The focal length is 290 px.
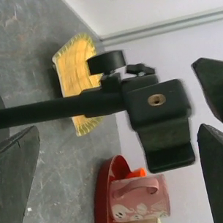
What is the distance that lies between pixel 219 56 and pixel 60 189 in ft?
2.019

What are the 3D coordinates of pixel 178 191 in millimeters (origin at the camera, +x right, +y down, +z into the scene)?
(191, 225, 815)

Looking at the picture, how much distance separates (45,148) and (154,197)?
26.9 cm

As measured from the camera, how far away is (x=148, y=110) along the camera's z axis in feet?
0.534

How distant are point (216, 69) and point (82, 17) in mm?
539

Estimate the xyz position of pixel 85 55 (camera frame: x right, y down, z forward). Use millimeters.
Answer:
(-52, -114, 578)

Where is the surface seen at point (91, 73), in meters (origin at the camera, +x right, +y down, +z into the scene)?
(-0.014, -0.027, 0.204)

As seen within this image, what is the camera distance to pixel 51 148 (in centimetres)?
41.0

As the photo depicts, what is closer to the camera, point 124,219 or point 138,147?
point 124,219

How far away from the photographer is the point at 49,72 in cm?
44.7

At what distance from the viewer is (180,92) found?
0.161 m

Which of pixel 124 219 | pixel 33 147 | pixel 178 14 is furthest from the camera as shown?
pixel 178 14

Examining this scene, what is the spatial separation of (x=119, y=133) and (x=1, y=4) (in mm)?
559

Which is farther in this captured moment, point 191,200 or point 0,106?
point 191,200

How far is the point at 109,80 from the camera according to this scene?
7.77 inches

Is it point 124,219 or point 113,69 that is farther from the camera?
point 124,219

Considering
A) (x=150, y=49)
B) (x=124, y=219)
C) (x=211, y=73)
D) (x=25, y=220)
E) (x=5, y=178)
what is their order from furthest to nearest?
(x=150, y=49)
(x=124, y=219)
(x=25, y=220)
(x=211, y=73)
(x=5, y=178)

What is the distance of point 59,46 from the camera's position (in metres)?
0.507

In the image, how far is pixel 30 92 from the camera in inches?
14.99

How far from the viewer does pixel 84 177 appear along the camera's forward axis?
0.513m

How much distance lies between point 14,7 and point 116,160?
1.368 ft

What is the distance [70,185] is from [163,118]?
1.057 ft

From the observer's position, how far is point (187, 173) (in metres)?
0.813
